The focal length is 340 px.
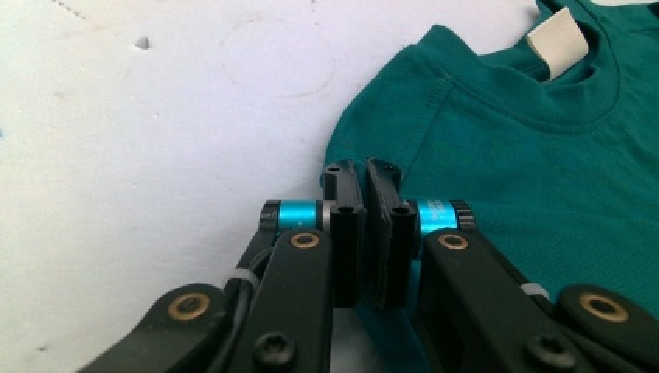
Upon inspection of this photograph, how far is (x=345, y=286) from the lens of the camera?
82 millimetres

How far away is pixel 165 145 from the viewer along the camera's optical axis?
0.115m

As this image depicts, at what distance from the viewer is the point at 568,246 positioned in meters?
0.102

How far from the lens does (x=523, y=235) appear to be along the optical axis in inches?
3.98

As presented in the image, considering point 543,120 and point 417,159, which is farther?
point 543,120

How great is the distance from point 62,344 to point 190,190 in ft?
0.165

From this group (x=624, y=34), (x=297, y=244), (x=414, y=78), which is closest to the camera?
(x=297, y=244)

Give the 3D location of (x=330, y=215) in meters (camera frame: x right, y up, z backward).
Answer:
(0.000, -0.007, -0.079)

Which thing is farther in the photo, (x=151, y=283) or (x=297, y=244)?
(x=151, y=283)

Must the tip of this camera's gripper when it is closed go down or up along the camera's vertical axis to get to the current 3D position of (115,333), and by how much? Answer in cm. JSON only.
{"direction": "down", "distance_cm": 3.0}

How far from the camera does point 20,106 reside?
4.40 inches

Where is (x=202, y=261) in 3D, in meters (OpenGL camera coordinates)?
(-0.037, -0.022, -0.098)

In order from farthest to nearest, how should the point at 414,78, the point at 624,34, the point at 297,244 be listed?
the point at 624,34
the point at 414,78
the point at 297,244

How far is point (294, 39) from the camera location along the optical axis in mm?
154

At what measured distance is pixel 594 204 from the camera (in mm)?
117

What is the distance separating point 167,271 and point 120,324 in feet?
0.054

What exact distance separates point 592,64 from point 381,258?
170 millimetres

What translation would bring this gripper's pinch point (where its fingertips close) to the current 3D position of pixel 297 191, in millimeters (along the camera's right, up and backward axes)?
(-20, 6, -2)

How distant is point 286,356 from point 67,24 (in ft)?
0.519

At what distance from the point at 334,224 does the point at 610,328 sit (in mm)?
52

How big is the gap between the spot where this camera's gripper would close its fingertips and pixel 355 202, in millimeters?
32

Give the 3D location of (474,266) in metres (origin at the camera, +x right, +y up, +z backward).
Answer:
(0.028, -0.015, -0.065)

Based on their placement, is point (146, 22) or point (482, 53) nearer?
point (146, 22)

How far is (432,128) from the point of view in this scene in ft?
0.402

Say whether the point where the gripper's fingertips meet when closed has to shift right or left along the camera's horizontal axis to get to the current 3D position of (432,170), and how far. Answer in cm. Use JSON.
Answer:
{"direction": "right", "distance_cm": 2.4}

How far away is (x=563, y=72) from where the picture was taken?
6.41 inches
